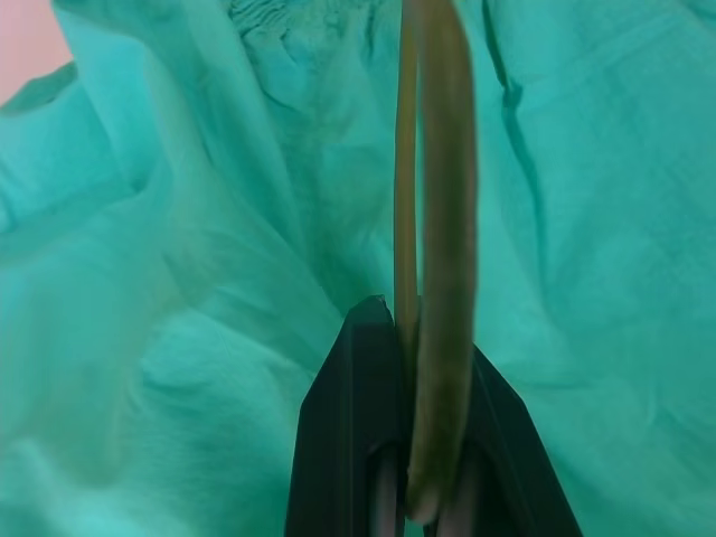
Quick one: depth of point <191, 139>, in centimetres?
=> 15.8 cm.
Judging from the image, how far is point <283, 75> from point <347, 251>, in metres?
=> 0.084 m.
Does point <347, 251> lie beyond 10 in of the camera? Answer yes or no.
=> No.
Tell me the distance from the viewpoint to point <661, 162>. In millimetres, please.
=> 144 mm.
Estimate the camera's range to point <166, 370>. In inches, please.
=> 4.5 in.
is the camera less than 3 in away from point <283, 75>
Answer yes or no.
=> No.
